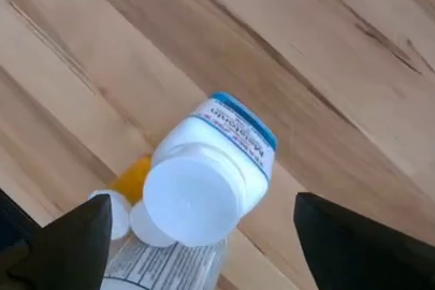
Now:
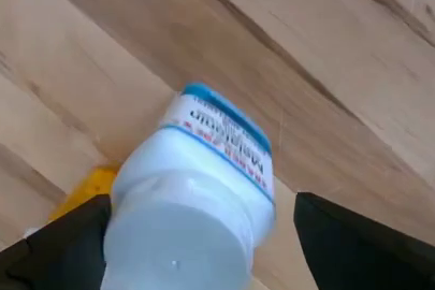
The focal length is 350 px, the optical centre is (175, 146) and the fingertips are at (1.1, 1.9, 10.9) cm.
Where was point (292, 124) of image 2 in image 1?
[301, 128]
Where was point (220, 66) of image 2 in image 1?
[245, 80]
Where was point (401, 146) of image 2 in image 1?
[392, 151]
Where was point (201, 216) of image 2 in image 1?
[209, 170]
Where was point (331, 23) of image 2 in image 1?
[332, 49]
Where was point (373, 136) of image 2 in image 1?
[368, 142]
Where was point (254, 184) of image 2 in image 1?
[253, 161]
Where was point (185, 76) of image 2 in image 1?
[216, 87]
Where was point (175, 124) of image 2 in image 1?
[198, 115]
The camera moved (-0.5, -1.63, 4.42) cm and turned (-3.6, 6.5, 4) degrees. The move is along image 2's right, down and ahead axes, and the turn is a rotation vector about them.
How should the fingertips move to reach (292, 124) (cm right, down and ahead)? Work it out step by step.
Match in image 1: (301, 128)
Lens distortion: small
Corrected for the turn = (301, 128) rotated by (3.6, -6.5, -4) degrees = (256, 100)
Disparity in x = 256 − 292 = -36 px
Pixels from centre = 256 − 175 = 81 px
Depth = (focal length × move right − pixels from centre × move ahead) ÷ disparity = (350 × (-0.5) − 81 × 4.42) ÷ (-36) = (-175 − 358.02) ÷ (-36) = -533.02 ÷ (-36) = 14.8 cm
Right of the camera = (x − centre x) × depth ÷ focal length = (292 − 175) × 14.8 ÷ 350 = 4.9 cm
Down from the camera = (y − centre y) × depth ÷ focal length = (124 − 146) × 14.8 ÷ 350 = -0.9 cm
From the fingertips = (right, down, depth) − fingertips = (4.9, -0.9, 14.8) − (1.1, 1.9, 10.9) = (3.8, -2.8, 3.9) cm
Would the fingertips close on that exact spot? no
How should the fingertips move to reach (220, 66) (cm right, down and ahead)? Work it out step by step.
Match in image 1: (245, 80)
Lens distortion: small
Corrected for the turn = (245, 80) rotated by (3.6, -6.5, -4) degrees = (200, 55)
Disparity in x = 200 − 220 = -20 px
Pixels from centre = 200 − 175 = 25 px
Depth = (focal length × move right − pixels from centre × move ahead) ÷ disparity = (350 × (-0.5) − 25 × 4.42) ÷ (-20) = (-175 − 110.5) ÷ (-20) = -285.5 ÷ (-20) = 14.3 cm
Right of the camera = (x − centre x) × depth ÷ focal length = (220 − 175) × 14.3 ÷ 350 = 1.8 cm
Down from the camera = (y − centre y) × depth ÷ focal length = (66 − 146) × 14.3 ÷ 350 = -3.3 cm
From the fingertips = (right, down, depth) − fingertips = (1.8, -3.3, 14.3) − (1.1, 1.9, 10.9) = (0.7, -5.2, 3.4) cm
Would the fingertips close on that exact spot? no
